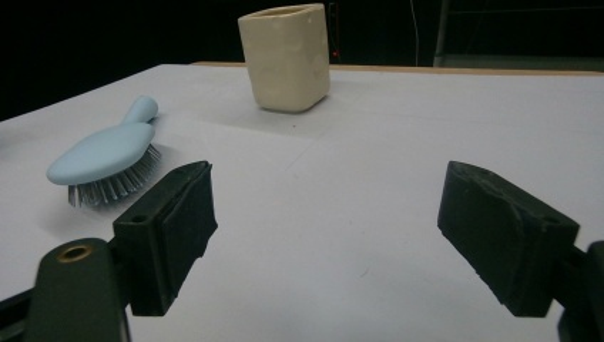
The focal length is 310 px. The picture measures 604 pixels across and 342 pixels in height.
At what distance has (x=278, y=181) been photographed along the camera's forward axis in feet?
0.841

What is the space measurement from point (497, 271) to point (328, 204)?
0.492 feet

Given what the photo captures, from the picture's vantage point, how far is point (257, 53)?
0.342 m

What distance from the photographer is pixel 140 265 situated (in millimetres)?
68

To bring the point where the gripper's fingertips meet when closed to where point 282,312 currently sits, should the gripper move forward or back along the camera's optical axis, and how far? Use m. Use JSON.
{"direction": "forward", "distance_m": 0.046}

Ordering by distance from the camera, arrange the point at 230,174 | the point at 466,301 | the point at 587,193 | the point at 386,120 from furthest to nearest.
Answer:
the point at 386,120 → the point at 230,174 → the point at 587,193 → the point at 466,301

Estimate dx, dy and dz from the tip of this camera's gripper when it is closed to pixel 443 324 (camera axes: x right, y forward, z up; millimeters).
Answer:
(57, 30, -63)

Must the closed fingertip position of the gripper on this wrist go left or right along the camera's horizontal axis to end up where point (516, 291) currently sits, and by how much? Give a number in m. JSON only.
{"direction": "right", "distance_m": 0.041}

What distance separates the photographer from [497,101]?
0.330m

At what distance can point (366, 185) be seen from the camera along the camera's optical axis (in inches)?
9.31

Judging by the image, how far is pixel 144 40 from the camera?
122.2cm

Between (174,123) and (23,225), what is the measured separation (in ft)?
0.629

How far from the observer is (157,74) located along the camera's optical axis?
0.616m

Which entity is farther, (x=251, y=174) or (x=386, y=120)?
(x=386, y=120)

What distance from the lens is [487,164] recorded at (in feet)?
0.782

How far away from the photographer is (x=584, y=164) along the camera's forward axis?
22.3 centimetres

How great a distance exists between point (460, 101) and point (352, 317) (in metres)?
0.284

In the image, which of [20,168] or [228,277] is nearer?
[228,277]

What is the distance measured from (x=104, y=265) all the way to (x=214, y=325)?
114 mm

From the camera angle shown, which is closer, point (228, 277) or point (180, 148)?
point (228, 277)

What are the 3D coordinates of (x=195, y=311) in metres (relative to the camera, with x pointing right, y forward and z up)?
(-0.056, 0.164, -0.074)

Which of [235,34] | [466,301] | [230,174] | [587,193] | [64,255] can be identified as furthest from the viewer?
[235,34]

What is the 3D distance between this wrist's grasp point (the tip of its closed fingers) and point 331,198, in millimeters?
118

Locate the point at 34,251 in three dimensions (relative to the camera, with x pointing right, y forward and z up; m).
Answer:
(-0.191, 0.220, -0.057)

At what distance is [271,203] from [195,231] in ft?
0.475

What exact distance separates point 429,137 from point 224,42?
59.11 inches

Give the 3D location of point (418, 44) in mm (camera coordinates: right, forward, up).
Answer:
(576, 1511, 625)
